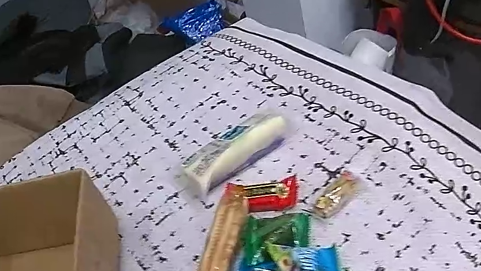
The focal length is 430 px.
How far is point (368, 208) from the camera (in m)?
0.367
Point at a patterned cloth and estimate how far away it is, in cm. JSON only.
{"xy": [446, 234], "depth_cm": 32.5}
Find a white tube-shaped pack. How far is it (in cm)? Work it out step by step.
Location: (235, 154)
Endpoints: (188, 182), (285, 116)
Size in pixels = √((285 − 188)² + (182 − 116)²) = 117 px
True size ≈ 12.4 cm
Depth = focal length × true size ÷ size in pixels = 430 × 12.4 ÷ 117 = 45.6 cm
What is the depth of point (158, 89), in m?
0.566
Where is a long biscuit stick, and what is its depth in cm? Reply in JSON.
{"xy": [217, 249], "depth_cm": 33.7}
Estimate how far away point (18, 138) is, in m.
0.792
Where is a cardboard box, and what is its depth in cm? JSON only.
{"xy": [31, 247], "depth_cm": 43.3}
